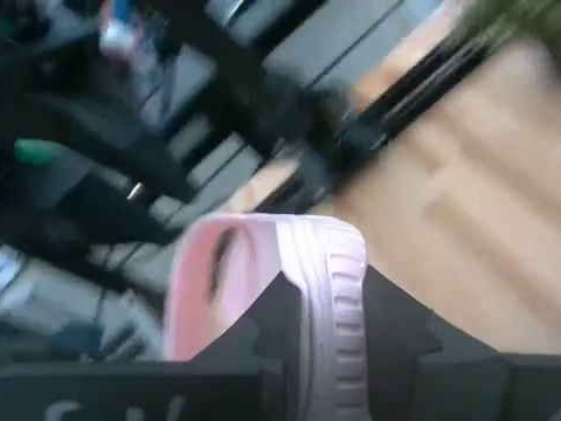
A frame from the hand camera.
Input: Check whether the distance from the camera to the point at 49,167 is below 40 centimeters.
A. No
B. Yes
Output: B.
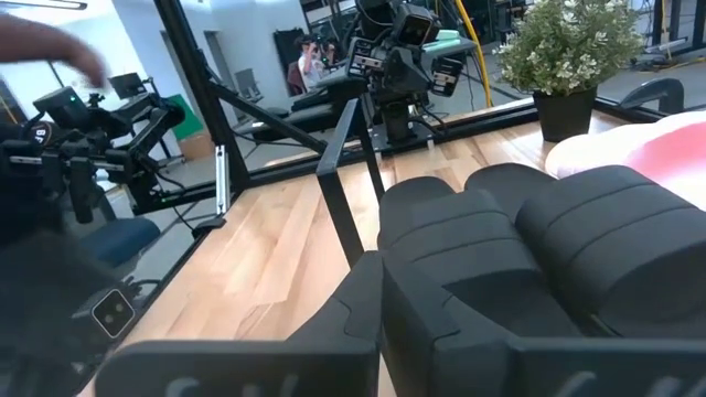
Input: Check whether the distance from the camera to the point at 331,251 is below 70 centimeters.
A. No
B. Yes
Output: B.
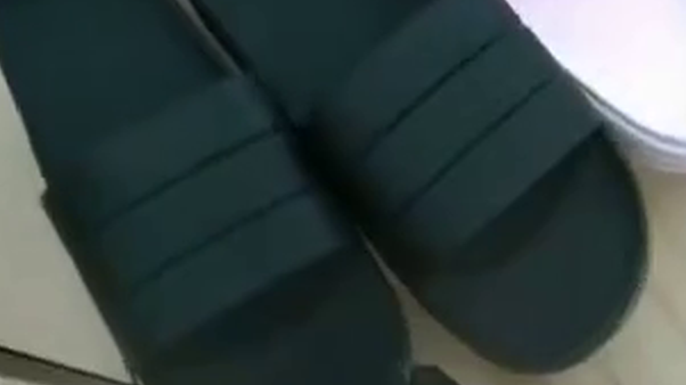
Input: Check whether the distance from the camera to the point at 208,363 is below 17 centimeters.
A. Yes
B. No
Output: B.
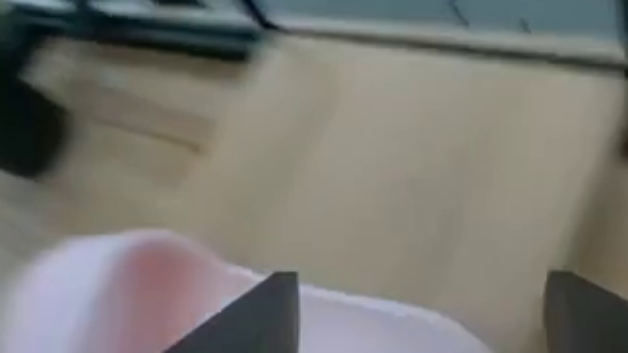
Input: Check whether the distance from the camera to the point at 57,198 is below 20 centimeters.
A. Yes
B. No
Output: B.
